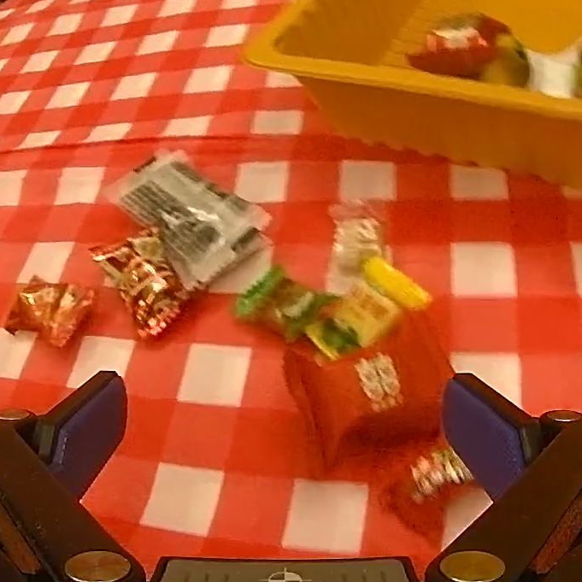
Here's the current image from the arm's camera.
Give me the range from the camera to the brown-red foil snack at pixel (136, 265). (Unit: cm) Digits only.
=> 28.5
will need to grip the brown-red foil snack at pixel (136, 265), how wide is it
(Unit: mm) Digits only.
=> 26
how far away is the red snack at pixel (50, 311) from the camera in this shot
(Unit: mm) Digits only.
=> 283
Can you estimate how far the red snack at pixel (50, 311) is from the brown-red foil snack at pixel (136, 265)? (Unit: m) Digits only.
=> 0.047
